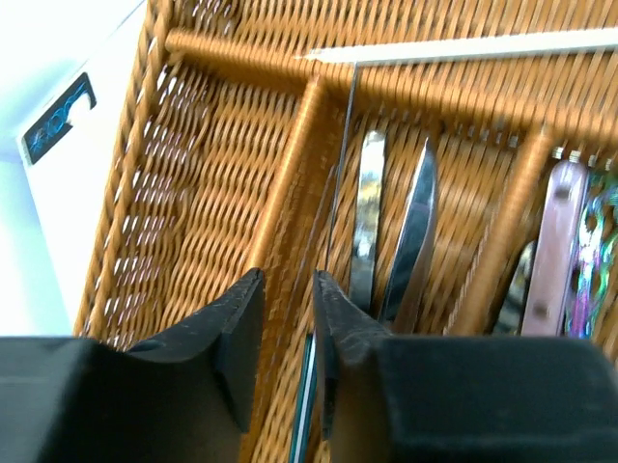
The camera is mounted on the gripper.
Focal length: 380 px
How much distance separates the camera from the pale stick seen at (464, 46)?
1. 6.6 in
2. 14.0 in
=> 1
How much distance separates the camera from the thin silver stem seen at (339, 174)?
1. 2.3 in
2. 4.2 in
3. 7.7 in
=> 3
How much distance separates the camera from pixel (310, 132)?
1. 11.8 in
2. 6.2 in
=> 2
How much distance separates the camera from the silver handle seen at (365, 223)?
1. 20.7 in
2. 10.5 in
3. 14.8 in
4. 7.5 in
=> 4
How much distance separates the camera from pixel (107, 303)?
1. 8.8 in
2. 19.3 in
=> 1
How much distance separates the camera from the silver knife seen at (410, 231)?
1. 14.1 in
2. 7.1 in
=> 2
